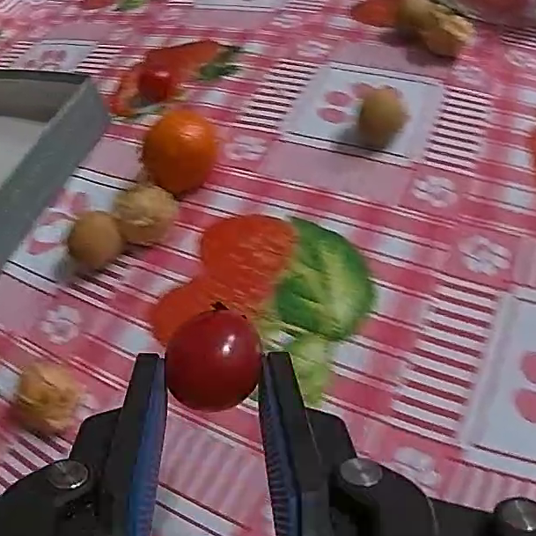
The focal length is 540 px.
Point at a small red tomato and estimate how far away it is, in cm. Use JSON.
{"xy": [215, 350], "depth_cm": 11.4}
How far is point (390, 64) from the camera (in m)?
0.290
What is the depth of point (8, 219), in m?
0.258
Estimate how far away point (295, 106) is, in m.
0.286
